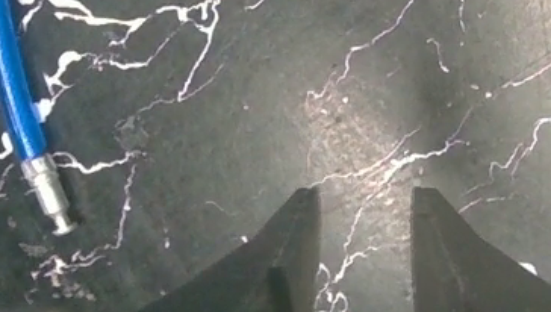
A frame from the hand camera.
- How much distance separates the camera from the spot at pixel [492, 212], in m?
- 0.230 m
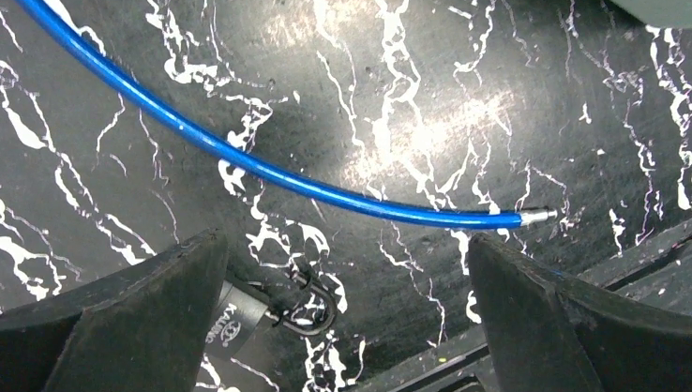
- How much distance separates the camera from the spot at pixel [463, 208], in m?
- 0.309 m
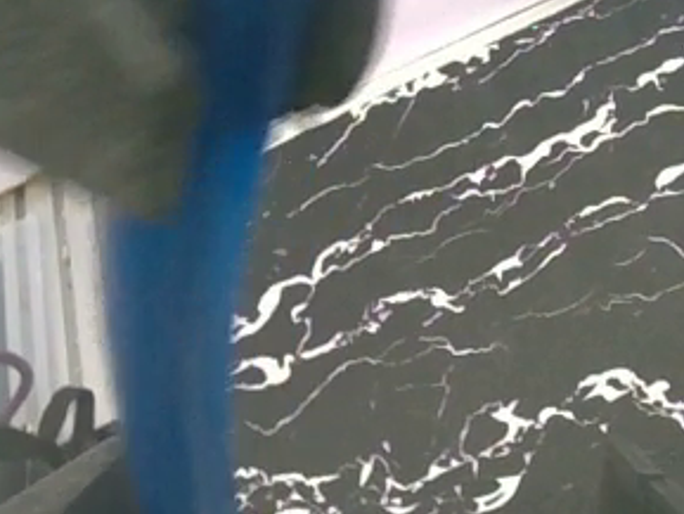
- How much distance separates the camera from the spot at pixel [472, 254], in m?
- 0.556 m
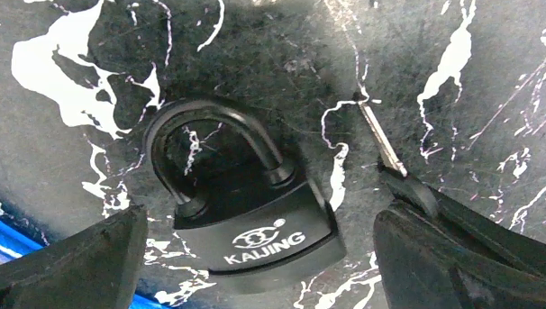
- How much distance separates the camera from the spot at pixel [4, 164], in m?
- 0.129 m
